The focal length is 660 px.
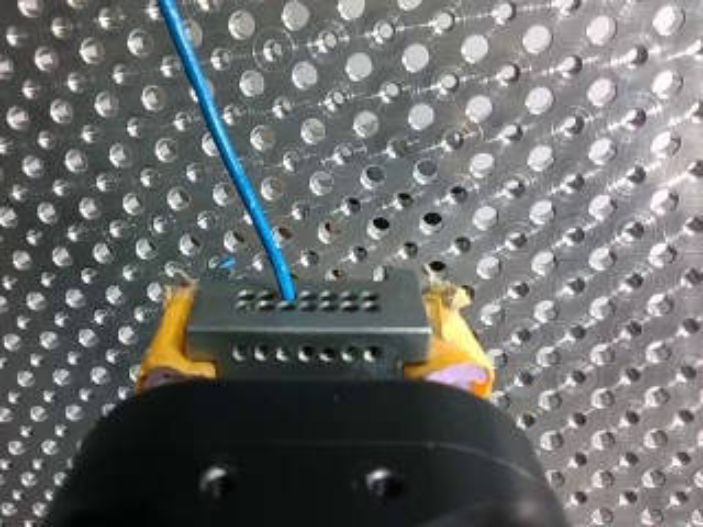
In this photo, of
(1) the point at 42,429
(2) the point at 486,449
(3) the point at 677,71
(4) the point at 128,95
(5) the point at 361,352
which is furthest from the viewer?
(1) the point at 42,429

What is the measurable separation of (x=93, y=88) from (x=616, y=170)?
7.69 inches

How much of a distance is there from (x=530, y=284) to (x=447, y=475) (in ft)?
0.642

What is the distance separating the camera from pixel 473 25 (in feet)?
0.740

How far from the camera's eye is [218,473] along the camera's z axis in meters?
0.071

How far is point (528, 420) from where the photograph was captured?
0.284 m

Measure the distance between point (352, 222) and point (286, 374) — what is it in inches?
5.70

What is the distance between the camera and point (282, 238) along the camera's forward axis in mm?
265

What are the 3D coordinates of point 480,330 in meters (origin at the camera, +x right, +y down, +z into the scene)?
(0.051, 0.027, 0.268)

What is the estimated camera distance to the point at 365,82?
237 mm

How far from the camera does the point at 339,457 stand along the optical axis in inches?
2.88

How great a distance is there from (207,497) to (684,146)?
21.7 centimetres

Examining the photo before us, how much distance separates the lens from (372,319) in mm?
117

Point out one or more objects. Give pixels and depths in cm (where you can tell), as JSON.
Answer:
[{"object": "blue cable", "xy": [240, 187]}, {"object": "connector", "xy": [304, 315], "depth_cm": 11.9}, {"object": "perforated table", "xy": [554, 165], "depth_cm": 24.0}]

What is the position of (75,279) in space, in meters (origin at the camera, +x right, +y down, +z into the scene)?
(-0.122, 0.007, 0.284)

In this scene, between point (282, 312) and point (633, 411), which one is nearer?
point (282, 312)

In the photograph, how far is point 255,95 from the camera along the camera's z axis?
243 mm

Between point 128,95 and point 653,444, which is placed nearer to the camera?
point 128,95
